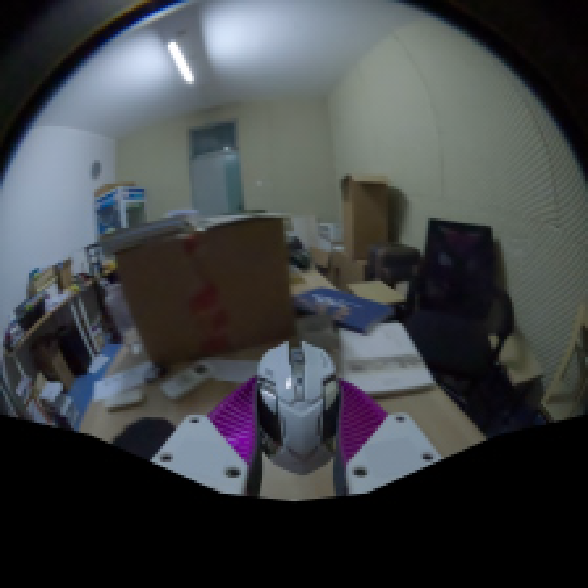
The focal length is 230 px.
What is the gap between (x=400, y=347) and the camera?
1.580ft

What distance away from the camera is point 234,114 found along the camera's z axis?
281.8 centimetres

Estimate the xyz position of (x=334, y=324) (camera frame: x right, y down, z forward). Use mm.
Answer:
(108, 82, 607)

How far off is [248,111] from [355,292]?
3477 millimetres

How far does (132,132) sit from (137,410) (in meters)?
4.666

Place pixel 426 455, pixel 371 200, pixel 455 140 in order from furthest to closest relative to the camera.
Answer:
1. pixel 371 200
2. pixel 455 140
3. pixel 426 455

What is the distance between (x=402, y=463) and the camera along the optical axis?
0.210ft

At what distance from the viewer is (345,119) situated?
254.1 cm

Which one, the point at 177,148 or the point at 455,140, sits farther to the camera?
the point at 177,148

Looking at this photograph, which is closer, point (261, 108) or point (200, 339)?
point (200, 339)

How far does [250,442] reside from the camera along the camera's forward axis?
0.280ft

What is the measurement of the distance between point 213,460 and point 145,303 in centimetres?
49.2

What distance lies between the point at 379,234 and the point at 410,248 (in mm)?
399

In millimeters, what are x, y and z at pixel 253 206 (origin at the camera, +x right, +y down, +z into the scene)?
(-662, -1409, 3481)

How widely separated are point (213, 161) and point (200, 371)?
3.670m

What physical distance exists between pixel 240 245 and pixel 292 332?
26.7 cm

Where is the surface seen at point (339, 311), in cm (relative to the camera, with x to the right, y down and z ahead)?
(13.2, 5.1, 65.6)

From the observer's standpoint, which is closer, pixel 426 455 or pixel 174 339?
pixel 426 455

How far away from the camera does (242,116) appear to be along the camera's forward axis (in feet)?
9.400

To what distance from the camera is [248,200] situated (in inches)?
135.44

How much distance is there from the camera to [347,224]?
2197 mm

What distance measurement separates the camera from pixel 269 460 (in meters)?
0.279

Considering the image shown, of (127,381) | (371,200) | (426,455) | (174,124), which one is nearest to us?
(426,455)
